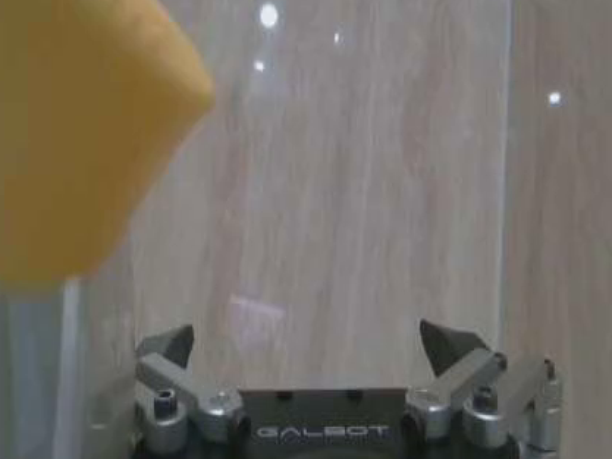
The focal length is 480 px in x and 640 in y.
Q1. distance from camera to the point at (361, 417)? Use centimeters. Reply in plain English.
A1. Around 13.6 cm.

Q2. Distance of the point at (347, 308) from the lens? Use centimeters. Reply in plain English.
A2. Roughly 53.1 cm.

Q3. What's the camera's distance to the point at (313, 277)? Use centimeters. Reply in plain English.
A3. 52.9 cm, roughly.

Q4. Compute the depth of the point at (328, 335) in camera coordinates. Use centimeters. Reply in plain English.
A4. 52.5 cm, roughly.

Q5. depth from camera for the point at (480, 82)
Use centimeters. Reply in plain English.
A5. Maybe 57.2 cm.

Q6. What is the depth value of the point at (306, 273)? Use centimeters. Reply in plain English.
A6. I'd say 52.9 cm.

